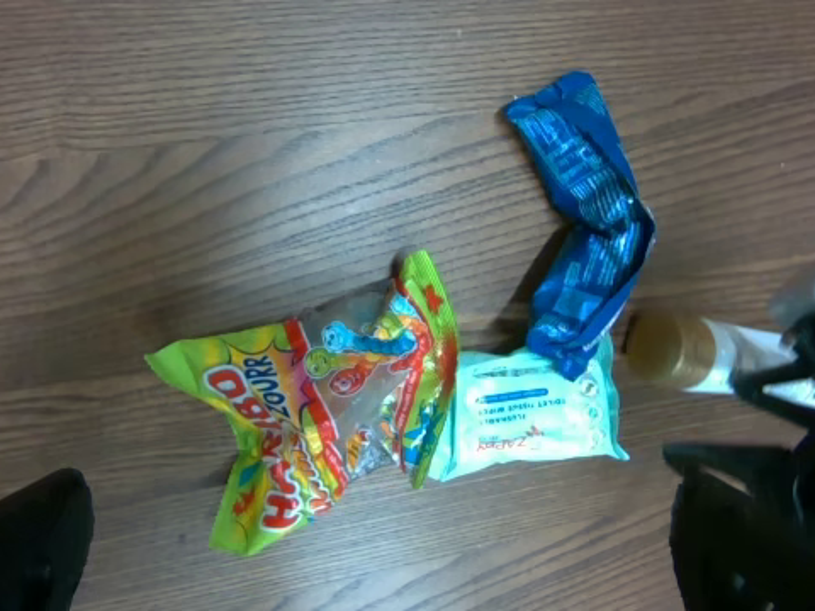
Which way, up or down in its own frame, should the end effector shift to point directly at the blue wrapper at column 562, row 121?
Move the gripper up.
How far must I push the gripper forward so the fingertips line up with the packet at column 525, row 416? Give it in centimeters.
The packet at column 525, row 416: 19.8 centimeters.
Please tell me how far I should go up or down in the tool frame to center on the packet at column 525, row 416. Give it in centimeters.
The gripper should go 13.3 centimeters down.
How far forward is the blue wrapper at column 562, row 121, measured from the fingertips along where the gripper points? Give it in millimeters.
Approximately 261 millimeters.
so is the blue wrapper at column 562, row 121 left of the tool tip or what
no
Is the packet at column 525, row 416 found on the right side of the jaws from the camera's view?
yes
